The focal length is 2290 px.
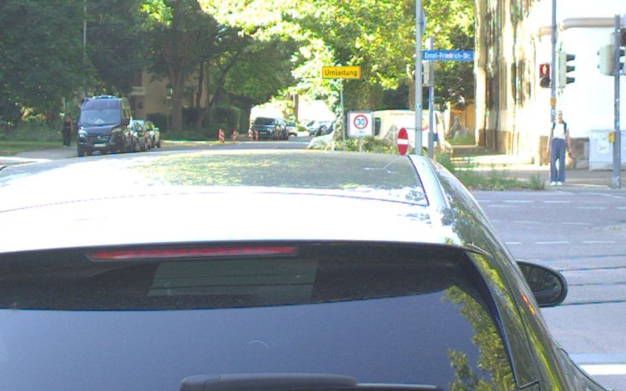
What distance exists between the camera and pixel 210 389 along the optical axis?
381 centimetres

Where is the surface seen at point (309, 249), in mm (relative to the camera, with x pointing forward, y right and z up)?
(4109, -6, -96)

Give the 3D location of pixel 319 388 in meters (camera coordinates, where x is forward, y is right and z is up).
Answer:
(3.93, 0.01, -0.33)

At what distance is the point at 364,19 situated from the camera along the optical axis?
6283 centimetres

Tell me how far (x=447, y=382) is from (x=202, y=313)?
0.47 m

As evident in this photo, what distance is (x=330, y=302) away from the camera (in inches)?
159

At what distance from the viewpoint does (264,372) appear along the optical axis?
387 cm

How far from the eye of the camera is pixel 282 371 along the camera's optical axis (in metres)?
3.88

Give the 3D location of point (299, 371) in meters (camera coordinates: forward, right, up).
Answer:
(3.89, -0.02, -0.30)

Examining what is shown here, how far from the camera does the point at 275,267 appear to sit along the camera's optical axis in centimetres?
410

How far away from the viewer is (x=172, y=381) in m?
3.87

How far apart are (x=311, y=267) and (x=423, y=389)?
0.32 meters

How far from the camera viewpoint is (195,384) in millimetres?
3717

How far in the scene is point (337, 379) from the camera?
13.0 feet
